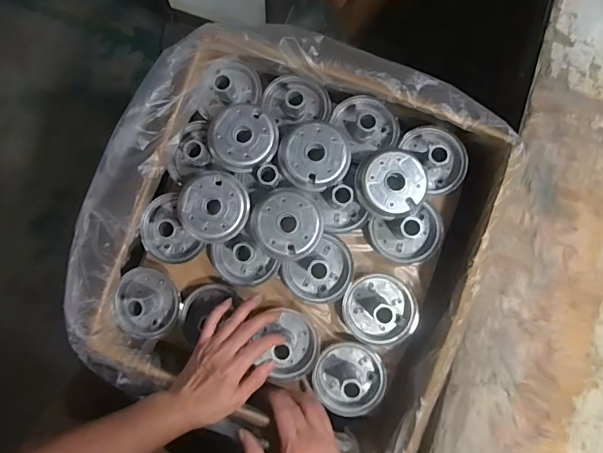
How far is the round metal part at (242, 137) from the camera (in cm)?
59.0
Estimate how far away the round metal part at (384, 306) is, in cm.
58.6
